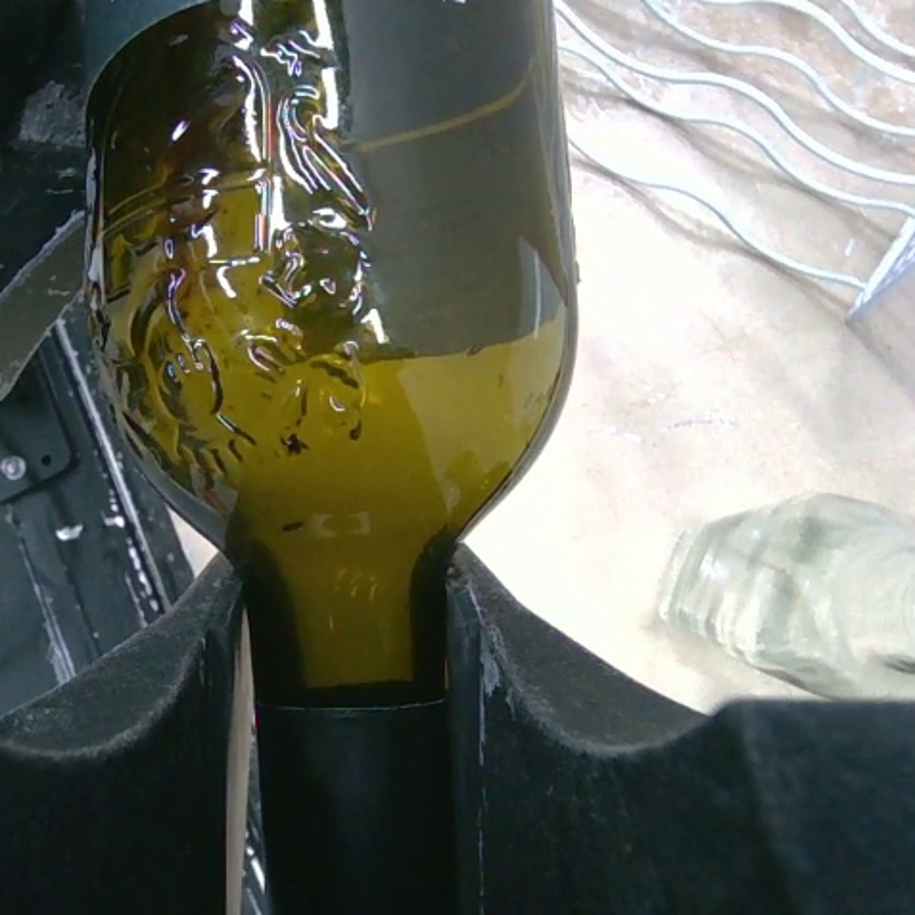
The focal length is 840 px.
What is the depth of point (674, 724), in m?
0.071
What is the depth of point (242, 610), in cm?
12.0
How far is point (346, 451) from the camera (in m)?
0.114
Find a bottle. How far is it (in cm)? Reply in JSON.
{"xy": [334, 248], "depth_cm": 11.1}
